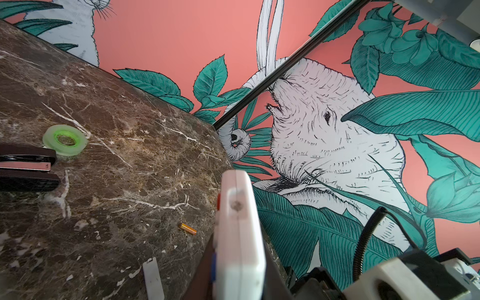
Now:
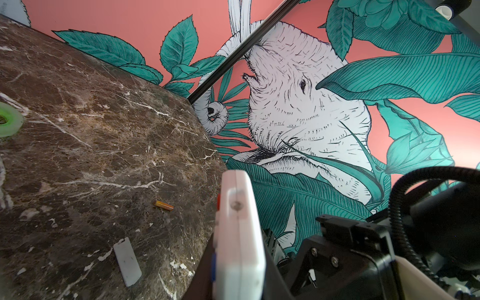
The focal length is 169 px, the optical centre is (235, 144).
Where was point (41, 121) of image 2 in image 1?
[98, 143]
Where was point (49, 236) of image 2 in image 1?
[93, 247]
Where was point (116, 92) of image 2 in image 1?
[155, 119]
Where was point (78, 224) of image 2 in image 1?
[116, 238]
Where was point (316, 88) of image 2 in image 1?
[342, 120]
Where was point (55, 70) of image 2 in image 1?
[112, 101]
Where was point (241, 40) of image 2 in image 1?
[266, 74]
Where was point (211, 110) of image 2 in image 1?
[235, 137]
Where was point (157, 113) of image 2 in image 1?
[186, 138]
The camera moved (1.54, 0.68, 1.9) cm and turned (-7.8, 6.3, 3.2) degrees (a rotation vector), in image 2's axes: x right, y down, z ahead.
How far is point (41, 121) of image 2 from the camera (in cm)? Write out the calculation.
In image 1: (98, 143)
Lens distortion: small
With the camera's turn undone = (98, 143) rotated by (7.8, -6.3, -3.2) degrees = (62, 128)
Disparity in x = 62 − 41 = 21 px
Pixels from centre = 62 − 235 = -173 px
Depth = (focal length × move right − pixels from centre × move ahead) ÷ disparity = (169 × 1.54 − (-173) × 1.9) ÷ 21 = (260.26 − (-328.7)) ÷ 21 = 588.96 ÷ 21 = 28.0 cm
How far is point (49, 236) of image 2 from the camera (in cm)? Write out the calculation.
In image 1: (93, 247)
Lens distortion: small, but non-square pixels can throw off triangulation
Depth by eye ≈ 20.9 cm
